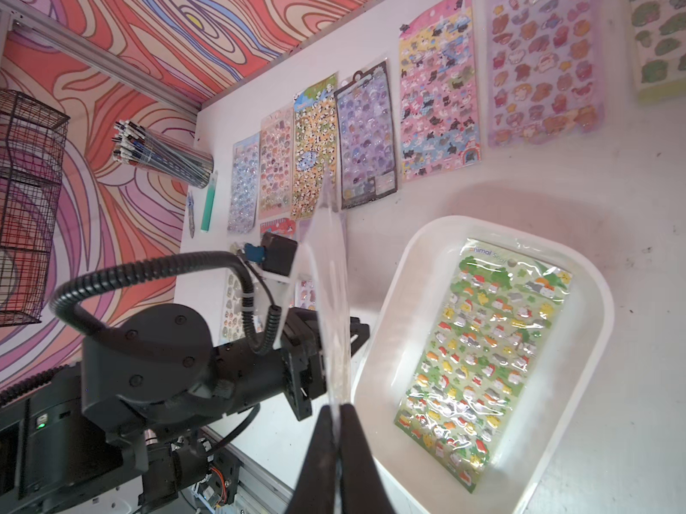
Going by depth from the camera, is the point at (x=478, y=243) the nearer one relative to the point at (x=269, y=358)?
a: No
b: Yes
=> a
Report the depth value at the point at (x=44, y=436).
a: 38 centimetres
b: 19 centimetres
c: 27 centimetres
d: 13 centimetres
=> b
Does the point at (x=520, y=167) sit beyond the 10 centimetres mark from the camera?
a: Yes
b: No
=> a
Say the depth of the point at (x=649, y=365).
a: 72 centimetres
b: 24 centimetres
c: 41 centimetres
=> b
